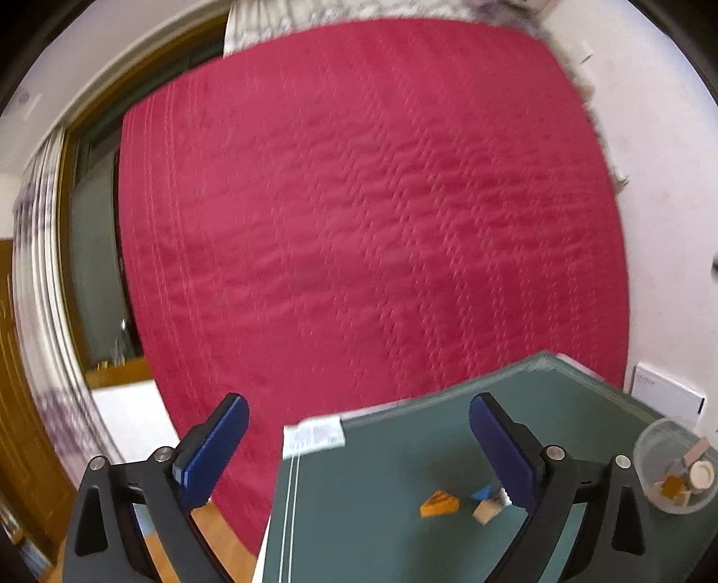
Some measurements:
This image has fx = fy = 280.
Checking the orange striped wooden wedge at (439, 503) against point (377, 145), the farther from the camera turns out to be point (377, 145).
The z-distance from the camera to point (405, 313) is 673mm.
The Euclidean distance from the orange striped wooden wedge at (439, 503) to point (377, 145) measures 750mm.
